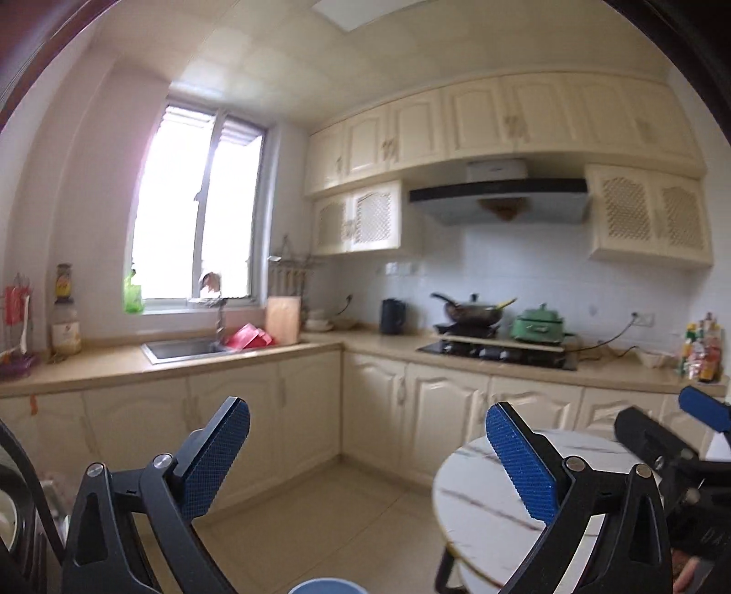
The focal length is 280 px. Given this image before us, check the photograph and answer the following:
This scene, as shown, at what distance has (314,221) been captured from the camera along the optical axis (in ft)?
7.288

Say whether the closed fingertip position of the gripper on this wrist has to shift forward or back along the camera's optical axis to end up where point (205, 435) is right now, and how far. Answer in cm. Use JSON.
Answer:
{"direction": "back", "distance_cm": 4.5}

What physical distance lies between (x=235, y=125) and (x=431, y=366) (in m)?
2.193

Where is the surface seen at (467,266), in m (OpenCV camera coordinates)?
(0.670, -0.382, 1.841)

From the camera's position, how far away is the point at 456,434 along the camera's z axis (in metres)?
1.333

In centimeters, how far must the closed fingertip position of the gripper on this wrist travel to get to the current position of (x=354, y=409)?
165.8

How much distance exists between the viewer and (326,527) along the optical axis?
113.4 centimetres

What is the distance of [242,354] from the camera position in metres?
1.238

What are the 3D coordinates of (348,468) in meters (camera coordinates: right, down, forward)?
(-0.102, 0.886, 1.673)

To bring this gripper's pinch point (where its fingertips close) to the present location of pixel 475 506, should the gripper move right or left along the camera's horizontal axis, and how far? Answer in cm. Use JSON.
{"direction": "right", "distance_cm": 17.0}

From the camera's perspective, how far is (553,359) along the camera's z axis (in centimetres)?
115.9

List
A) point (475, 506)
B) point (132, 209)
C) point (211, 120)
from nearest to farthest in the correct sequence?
1. point (475, 506)
2. point (132, 209)
3. point (211, 120)

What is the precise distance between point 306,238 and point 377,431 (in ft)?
4.840

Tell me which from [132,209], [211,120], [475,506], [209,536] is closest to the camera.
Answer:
[475,506]

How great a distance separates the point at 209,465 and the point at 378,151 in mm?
2016

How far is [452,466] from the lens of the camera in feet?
1.622

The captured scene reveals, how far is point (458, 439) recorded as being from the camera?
4.346 ft

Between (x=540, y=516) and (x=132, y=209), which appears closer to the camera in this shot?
(x=540, y=516)

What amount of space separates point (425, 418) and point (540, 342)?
68.7cm

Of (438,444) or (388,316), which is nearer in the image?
(438,444)

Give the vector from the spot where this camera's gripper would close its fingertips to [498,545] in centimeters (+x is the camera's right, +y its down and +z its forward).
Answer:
(17.3, 25.2, 14.4)

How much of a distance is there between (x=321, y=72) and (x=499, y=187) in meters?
1.343

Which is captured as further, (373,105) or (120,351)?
(373,105)

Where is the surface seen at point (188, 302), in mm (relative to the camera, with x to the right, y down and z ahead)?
(-1007, -127, 1474)

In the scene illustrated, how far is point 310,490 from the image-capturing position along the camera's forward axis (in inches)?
55.94

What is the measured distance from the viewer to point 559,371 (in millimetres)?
1032

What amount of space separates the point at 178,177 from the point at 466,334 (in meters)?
1.964
